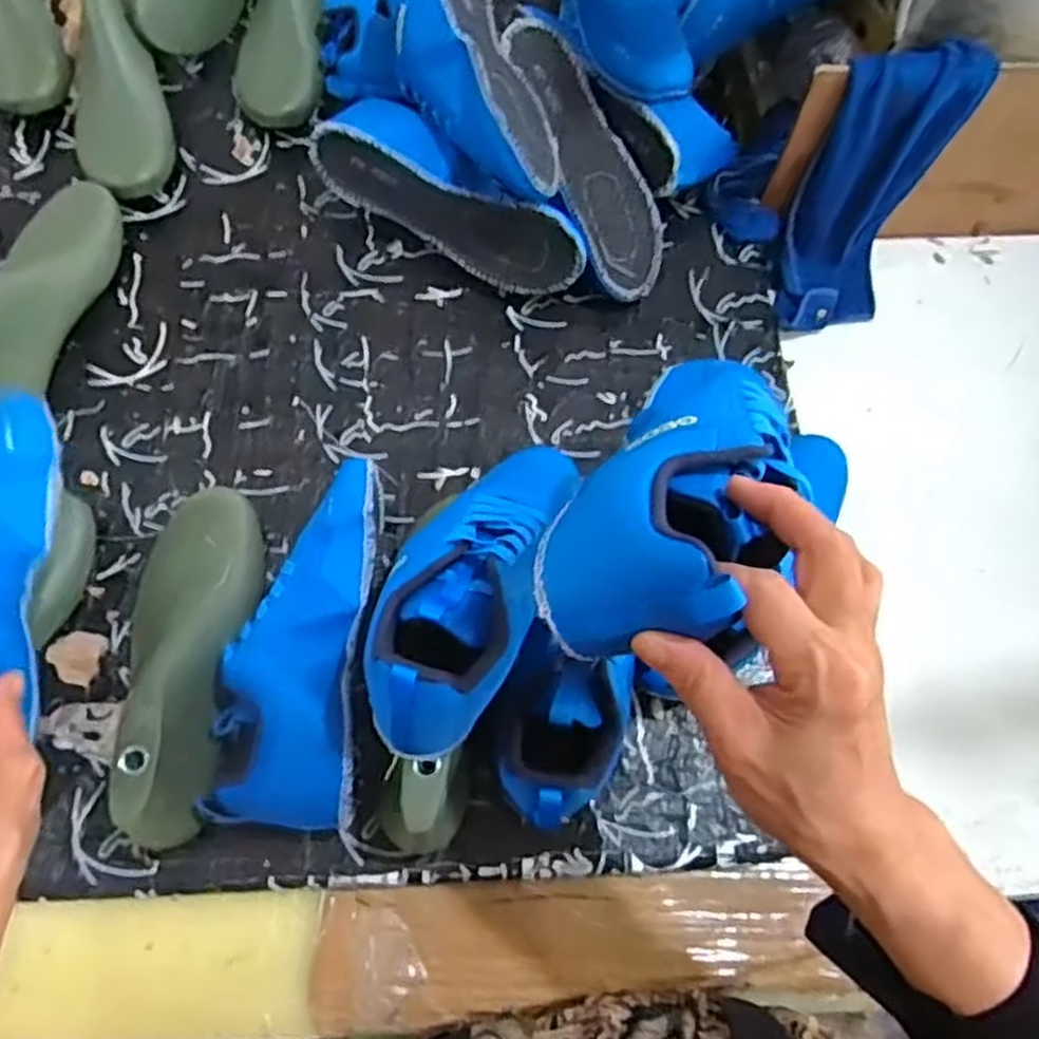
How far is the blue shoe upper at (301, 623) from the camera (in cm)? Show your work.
Edges: (341, 463), (303, 832)
Real size ≈ 23.7 cm
Apparent size = √((341 − 303)² + (832 − 463)²) = 371 px
Focal length ≈ 830 px
Distance = focal length × real size ÷ apparent size = 830 × 23.7 ÷ 371 = 53.0 cm
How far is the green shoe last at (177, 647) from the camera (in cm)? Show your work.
Edges: (225, 486), (136, 843)
Real size ≈ 22.9 cm
Apparent size = √((225 − 136)² + (843 − 486)²) = 368 px
Distance = focal length × real size ÷ apparent size = 830 × 22.9 ÷ 368 = 51.6 cm
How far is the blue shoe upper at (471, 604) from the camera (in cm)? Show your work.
Edges: (532, 447), (398, 757)
Real size ≈ 19.7 cm
Apparent size = √((532 − 398)² + (757 − 447)²) = 338 px
Distance = focal length × real size ÷ apparent size = 830 × 19.7 ÷ 338 = 48.4 cm
